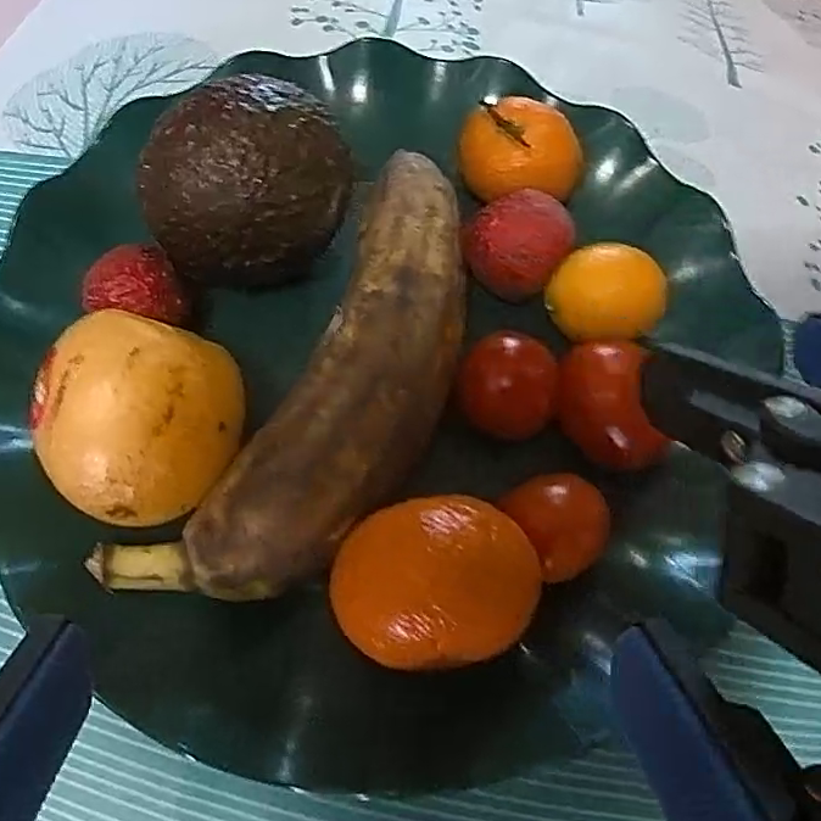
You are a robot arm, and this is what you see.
Query: Project the centers of the avocado located at x=245, y=177 and the orange located at x=519, y=146 onto the image's horizontal axis. Which end of the resulting interval, left or right, comes from the orange located at x=519, y=146?
Result: right
Query: Scanning sideways across the image, starting from which edge, right or left, would the dark green scalloped plate located at x=702, y=262 turn up sooner?
Result: right
Query: Which way should a wrist camera swing, right or left, to re-center its view from the brown banana located at x=348, y=384 to the orange located at x=519, y=146?
Result: right
Query: In a horizontally flipped copy of this image, which side of the apple located at x=135, y=414 would the brown banana located at x=348, y=384 be on, left or right?
Result: left
